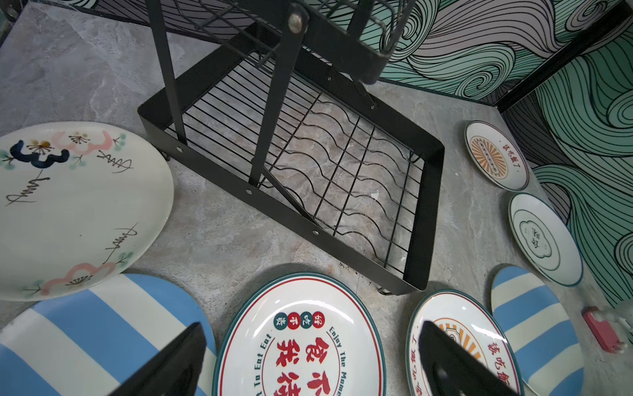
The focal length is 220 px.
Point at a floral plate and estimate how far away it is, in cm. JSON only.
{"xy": [86, 182], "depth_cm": 26.7}
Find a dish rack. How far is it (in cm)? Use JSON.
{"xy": [363, 194], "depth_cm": 39.0}
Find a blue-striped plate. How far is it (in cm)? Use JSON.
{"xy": [82, 340], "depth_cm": 21.6}
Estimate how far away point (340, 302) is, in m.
0.296
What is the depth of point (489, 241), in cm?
46.1
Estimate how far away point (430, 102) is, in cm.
60.1
